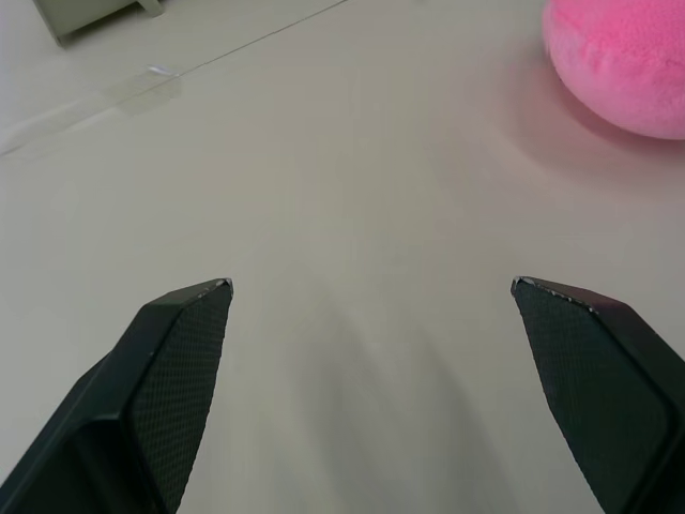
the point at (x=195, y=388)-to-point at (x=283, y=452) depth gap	5.5cm
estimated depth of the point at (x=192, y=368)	7.5cm
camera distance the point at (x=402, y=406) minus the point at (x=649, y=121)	-3.4cm
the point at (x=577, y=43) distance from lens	17.9cm
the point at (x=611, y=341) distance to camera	6.7cm
